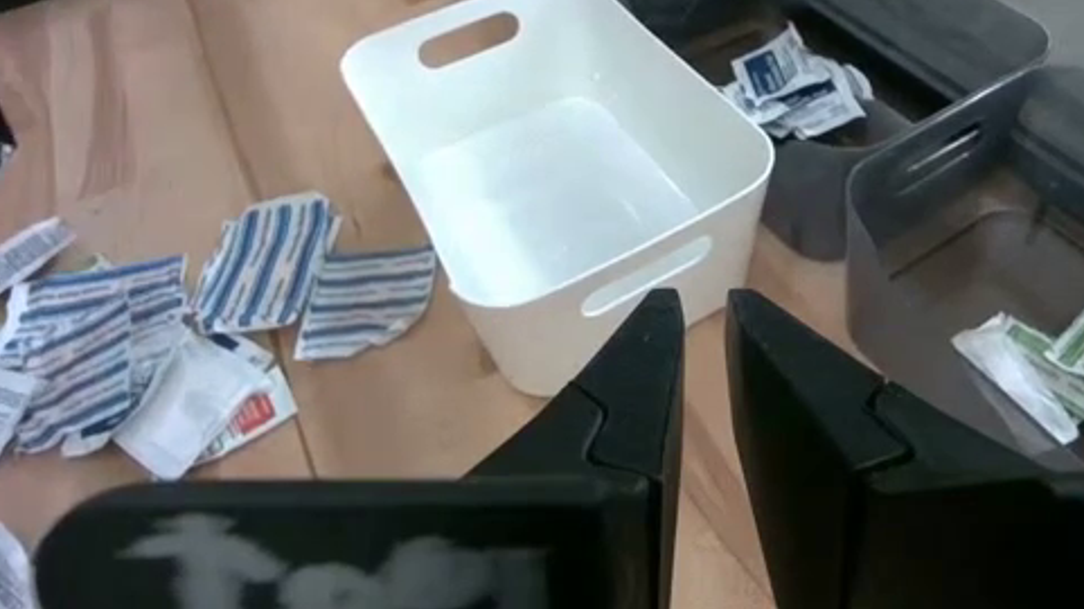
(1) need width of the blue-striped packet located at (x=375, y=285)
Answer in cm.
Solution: It's about 5.7cm across.
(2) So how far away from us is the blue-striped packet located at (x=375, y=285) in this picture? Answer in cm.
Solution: 35.9cm or so.
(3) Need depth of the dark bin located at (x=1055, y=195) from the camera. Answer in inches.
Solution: 13.8in or so.
